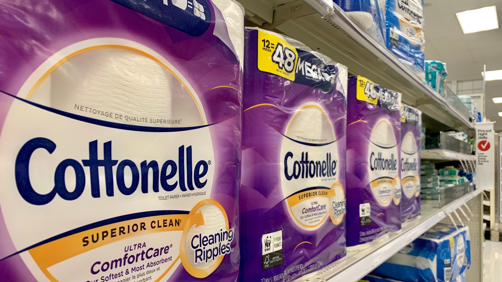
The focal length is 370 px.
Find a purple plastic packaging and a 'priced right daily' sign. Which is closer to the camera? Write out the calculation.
Purple plastic packaging: at (371, 163), depth ~ 73.4 cm
'priced right daily' sign: at (485, 155), depth ~ 221.3 cm
Compare the depths: 73.4 < 221.3
Closer: purple plastic packaging
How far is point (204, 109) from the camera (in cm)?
40.6
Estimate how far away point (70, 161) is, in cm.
31.8
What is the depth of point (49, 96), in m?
0.311
